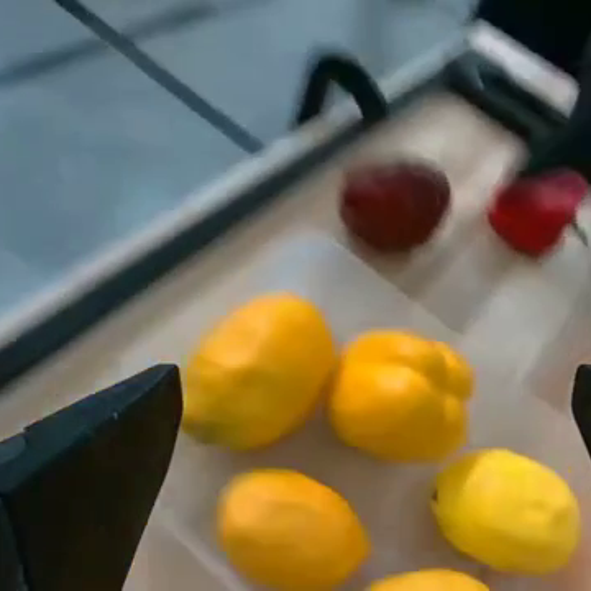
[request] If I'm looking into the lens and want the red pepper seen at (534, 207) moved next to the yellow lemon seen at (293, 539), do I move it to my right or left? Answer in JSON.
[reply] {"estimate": "right"}
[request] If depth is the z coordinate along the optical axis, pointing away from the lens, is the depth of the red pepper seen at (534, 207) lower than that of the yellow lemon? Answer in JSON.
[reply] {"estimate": "no"}
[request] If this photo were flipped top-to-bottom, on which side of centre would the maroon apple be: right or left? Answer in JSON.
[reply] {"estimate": "right"}
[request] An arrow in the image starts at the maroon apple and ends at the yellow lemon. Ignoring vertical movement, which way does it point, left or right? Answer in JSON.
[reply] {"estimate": "left"}
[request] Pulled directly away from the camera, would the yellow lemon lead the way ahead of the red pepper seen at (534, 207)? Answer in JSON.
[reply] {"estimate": "no"}
